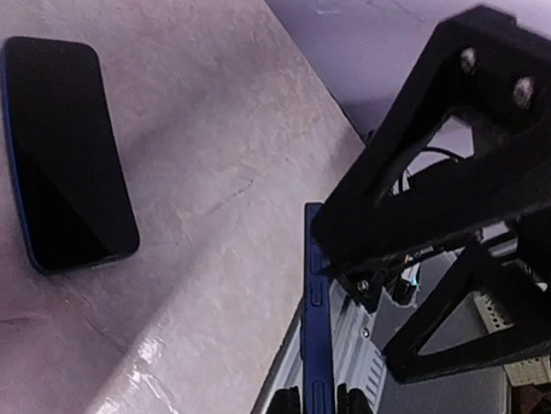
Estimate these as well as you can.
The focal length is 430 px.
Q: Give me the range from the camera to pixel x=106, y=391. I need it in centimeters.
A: about 20.4 cm
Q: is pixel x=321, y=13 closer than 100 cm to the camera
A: yes
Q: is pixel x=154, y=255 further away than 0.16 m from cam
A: yes
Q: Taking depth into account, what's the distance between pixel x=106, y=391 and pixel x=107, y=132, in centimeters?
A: about 15.5 cm
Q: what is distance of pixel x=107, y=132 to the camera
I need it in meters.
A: about 0.255 m
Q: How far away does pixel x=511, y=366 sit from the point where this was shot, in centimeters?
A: about 70.9 cm
